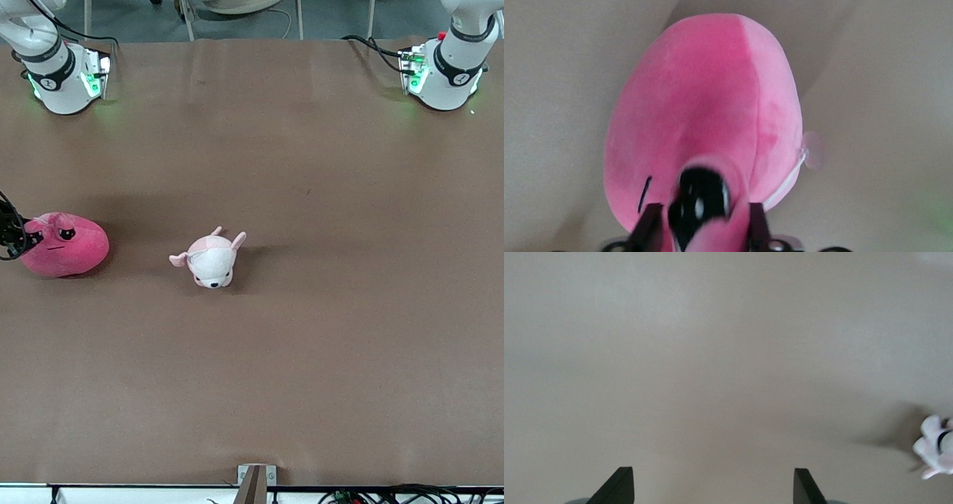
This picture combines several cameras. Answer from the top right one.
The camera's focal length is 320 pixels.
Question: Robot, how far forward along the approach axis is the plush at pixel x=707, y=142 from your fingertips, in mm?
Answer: about 23 mm

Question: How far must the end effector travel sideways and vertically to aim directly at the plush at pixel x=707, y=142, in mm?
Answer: 1 mm to the right / 34 mm up

